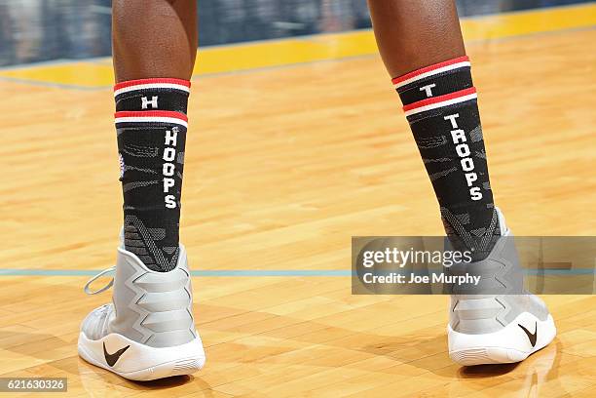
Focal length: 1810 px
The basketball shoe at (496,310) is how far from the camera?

Roughly 94.3in.

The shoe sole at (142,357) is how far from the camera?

Roughly 93.5in.

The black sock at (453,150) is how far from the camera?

Roughly 94.1in.

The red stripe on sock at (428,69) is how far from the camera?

Roughly 94.3in.

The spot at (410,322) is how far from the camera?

Roughly 102.8in.

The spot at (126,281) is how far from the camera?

Roughly 94.4in.

